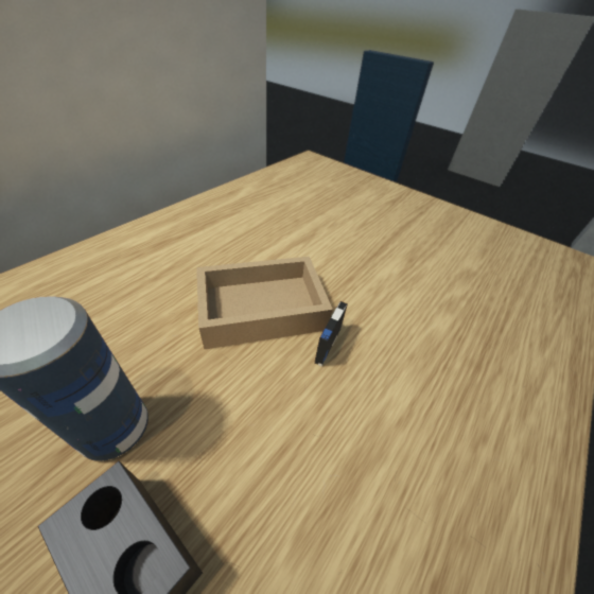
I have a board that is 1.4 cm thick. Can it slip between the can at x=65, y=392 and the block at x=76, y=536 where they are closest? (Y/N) Y
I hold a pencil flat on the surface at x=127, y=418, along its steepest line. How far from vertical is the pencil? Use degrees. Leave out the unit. 0
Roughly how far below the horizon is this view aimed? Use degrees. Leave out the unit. 45
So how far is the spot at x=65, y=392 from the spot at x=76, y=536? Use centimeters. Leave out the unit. 8.0
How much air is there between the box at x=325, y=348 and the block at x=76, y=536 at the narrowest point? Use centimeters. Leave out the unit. 17.2
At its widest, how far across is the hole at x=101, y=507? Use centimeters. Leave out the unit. 2.2
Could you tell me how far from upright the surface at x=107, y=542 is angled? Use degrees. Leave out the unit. 90
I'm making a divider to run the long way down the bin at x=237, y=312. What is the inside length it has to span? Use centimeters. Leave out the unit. 11.8
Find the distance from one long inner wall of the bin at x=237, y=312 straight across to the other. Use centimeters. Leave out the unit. 7.3
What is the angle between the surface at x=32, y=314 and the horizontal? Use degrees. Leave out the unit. 0
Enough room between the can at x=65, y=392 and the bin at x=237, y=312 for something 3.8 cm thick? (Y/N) Y
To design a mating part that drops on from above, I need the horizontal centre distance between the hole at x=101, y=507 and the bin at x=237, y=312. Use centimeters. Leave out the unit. 21.9
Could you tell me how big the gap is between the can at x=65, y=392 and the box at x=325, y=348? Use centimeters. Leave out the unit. 15.7
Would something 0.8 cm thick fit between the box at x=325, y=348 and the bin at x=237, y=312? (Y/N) N
